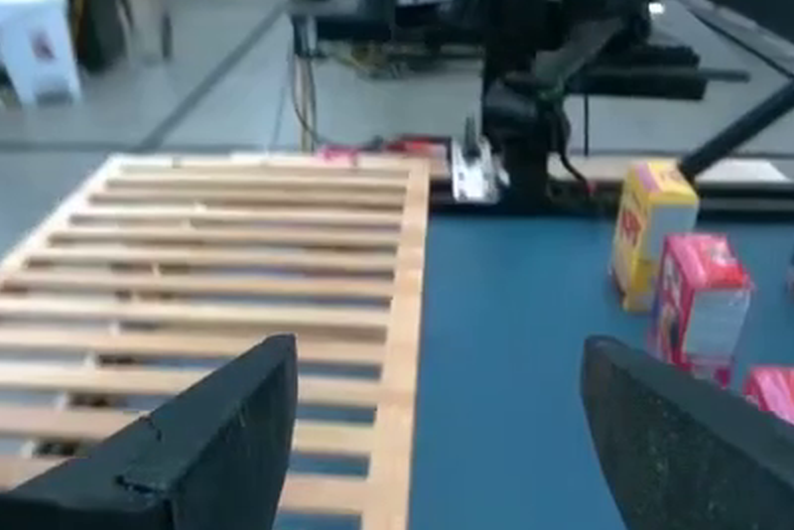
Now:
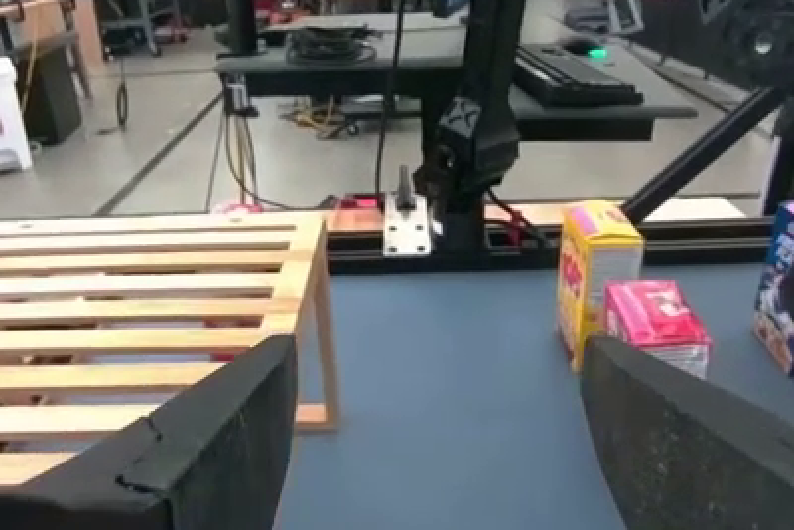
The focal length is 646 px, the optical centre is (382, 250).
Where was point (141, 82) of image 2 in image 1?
[184, 12]
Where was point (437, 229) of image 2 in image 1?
[504, 178]
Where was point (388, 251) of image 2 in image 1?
[458, 197]
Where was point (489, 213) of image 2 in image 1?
[551, 164]
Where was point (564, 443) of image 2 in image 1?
hidden
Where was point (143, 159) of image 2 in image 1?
[186, 90]
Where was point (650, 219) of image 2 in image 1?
[704, 177]
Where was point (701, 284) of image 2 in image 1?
[747, 239]
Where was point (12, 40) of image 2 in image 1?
out of view
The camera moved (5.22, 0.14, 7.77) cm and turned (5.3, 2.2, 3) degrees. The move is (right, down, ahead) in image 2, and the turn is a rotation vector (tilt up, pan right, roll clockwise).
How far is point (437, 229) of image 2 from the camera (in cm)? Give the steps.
Match in image 1: (504, 178)
Lens distortion: small
Without the rotation = (504, 178) rotated by (-5.3, -2.2, -3) degrees = (475, 233)
Disparity in x = 475 − 437 = 38 px
Pixels from centre = 475 − 382 = 93 px
Depth = (focal length × move right − pixels from centre × move ahead) ÷ disparity = (646 × 5.22 − 93 × 7.77) ÷ 38 = (3372.12 − 722.61) ÷ 38 = 2649.51 ÷ 38 = 69.7 cm
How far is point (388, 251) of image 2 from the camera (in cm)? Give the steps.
Match in image 1: (458, 197)
Lens distortion: small
Without the rotation = (458, 197) rotated by (-5.3, -2.2, -3) degrees = (431, 254)
Disparity in x = 431 − 388 = 43 px
Pixels from centre = 431 − 382 = 49 px
Depth = (focal length × move right − pixels from centre × move ahead) ÷ disparity = (646 × 5.22 − 49 × 7.77) ÷ 43 = (3372.12 − 380.73) ÷ 43 = 2991.39 ÷ 43 = 69.6 cm
